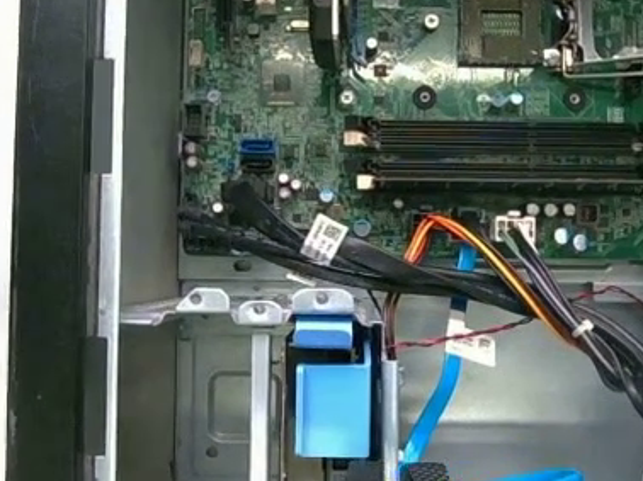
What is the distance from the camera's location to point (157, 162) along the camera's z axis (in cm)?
29.2

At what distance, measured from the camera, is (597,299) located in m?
0.33

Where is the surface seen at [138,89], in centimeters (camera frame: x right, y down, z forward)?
(-7.0, -5.8, 26.1)

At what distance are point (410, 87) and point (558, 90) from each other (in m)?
0.07

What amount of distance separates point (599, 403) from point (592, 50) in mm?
179

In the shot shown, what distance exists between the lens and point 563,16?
1.083 feet

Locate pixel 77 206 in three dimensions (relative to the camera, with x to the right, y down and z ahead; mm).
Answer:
(-64, -9, 180)

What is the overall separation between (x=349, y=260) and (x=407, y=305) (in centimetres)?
8.8

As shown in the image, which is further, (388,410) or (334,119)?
(334,119)

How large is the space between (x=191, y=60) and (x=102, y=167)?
16.6 cm

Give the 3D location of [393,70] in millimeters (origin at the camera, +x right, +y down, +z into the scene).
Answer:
(36, -85, 335)

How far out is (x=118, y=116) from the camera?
187 mm

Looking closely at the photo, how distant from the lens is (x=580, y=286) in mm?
337

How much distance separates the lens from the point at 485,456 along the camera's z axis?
0.34 meters

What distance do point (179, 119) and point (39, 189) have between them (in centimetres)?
16.1

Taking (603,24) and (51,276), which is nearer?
(51,276)

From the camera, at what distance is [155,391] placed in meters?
0.31

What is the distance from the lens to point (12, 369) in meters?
0.18

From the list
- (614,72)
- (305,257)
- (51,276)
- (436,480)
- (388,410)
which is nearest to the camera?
(436,480)

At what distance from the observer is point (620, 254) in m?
0.33

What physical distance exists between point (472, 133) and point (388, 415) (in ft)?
0.56

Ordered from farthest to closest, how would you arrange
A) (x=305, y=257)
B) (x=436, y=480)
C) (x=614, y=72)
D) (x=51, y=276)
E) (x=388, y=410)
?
1. (x=614, y=72)
2. (x=305, y=257)
3. (x=388, y=410)
4. (x=51, y=276)
5. (x=436, y=480)
